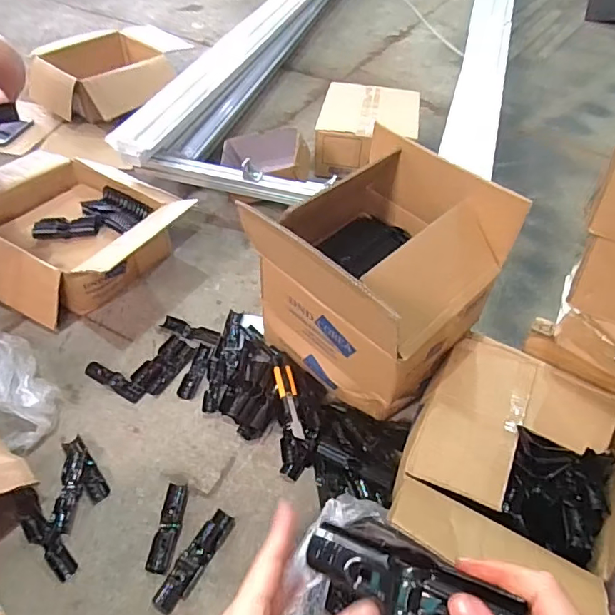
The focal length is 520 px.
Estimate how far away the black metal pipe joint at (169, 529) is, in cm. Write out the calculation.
Edge pixels: (181, 484), (155, 574)
Actual size across the view ≈ 14.4 cm
Size in pixels = √((181 − 155)² + (574 − 484)²) = 94 px
Depth = focal length × actual size / size in pixels = 520 × 14.4 / 94 = 79.7 cm
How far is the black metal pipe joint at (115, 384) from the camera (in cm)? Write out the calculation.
Edge pixels: (87, 364), (142, 397)
Actual size across the view ≈ 12.2 cm
Size in pixels = √((142 − 87)² + (397 − 364)²) = 64 px
Depth = focal length × actual size / size in pixels = 520 × 12.2 / 64 = 99.1 cm
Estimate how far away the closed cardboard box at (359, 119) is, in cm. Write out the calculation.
Edge pixels: (314, 129), (418, 129)
Actual size across the view ≈ 30.1 cm
Size in pixels = 418 − 314 = 104 px
Depth = focal length × actual size / size in pixels = 520 × 30.1 / 104 = 150.5 cm
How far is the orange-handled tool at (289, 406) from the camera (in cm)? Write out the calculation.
Edge pixels: (279, 366), (296, 438)
Actual size across the view ≈ 13.3 cm
Size in pixels = √((296 − 279)² + (438 − 366)²) = 74 px
Depth = focal length × actual size / size in pixels = 520 × 13.3 / 74 = 93.5 cm
